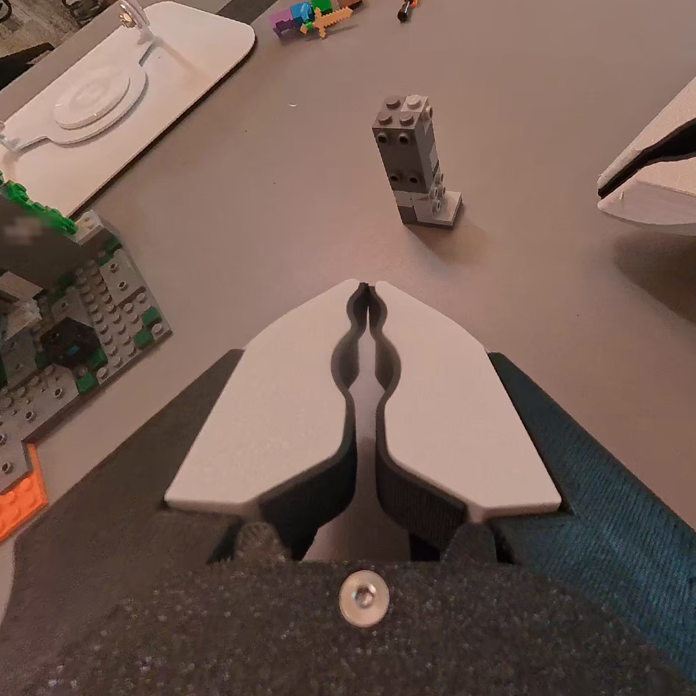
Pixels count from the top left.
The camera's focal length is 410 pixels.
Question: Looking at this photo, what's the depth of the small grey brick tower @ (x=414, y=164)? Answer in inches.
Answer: 5.8 inches

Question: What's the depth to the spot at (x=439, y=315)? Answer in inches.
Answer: 4.2 inches

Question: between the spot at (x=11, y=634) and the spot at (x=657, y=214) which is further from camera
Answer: the spot at (x=657, y=214)

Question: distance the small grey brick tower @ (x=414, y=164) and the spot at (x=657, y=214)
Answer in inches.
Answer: 3.2 inches

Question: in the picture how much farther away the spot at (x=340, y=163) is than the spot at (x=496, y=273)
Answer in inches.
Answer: 2.0 inches

